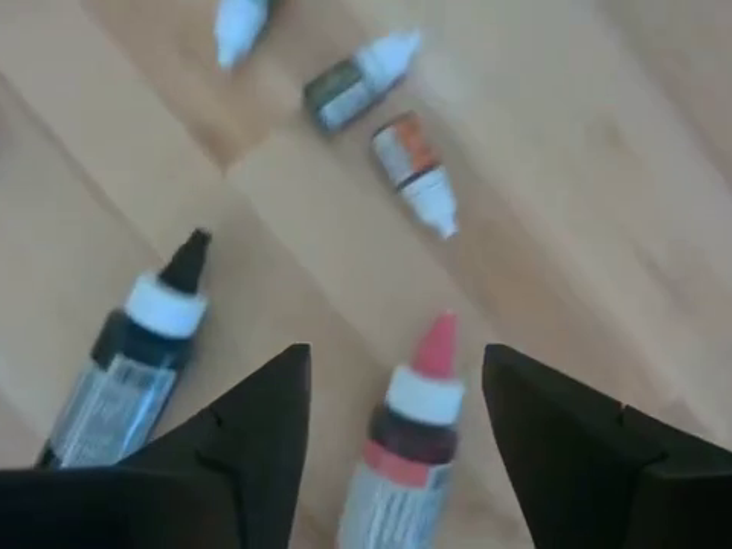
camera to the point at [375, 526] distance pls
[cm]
18.3 cm.
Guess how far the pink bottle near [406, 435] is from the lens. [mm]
178 mm.
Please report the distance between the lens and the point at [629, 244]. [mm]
203 mm.
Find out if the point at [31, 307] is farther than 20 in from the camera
No.
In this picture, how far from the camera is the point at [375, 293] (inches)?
8.1 in.
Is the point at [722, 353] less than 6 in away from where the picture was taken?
No.
